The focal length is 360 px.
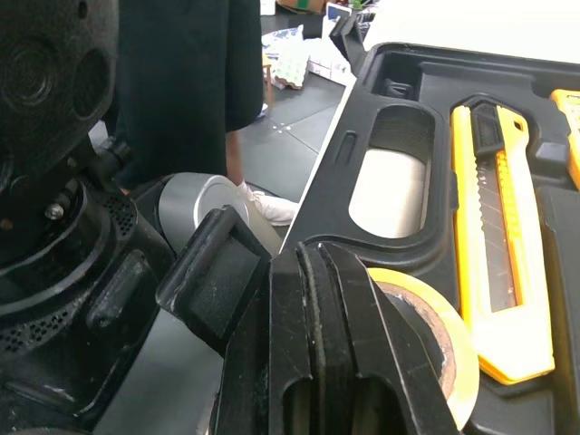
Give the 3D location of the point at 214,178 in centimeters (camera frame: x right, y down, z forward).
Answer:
(-7.0, -4.0, 33.8)

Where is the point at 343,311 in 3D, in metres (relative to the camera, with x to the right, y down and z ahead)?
(0.010, 0.017, 0.065)

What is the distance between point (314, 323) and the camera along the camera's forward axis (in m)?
0.06

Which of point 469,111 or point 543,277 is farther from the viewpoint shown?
point 469,111

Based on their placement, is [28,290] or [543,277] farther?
[28,290]

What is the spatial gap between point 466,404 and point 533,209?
3.42 inches

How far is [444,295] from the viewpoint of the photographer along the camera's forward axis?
0.347ft

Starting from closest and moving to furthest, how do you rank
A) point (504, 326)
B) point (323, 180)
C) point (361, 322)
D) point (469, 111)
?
point (361, 322), point (504, 326), point (323, 180), point (469, 111)

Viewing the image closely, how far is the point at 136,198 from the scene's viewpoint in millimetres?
313

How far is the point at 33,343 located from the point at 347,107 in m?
0.20

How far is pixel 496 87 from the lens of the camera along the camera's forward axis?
188 millimetres

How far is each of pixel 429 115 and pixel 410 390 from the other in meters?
0.13

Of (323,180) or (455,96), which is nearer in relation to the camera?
(323,180)

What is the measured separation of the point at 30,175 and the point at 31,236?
42mm

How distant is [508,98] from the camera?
17.9 cm

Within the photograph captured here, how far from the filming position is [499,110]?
16.9 centimetres

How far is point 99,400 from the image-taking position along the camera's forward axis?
216mm

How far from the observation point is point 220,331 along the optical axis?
0.09 m

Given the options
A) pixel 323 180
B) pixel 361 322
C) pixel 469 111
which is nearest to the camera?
pixel 361 322

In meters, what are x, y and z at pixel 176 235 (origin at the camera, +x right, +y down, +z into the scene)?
(-0.097, 0.013, 0.311)

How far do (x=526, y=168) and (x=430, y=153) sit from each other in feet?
0.13

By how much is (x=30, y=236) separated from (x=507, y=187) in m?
0.21

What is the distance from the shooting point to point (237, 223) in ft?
0.31
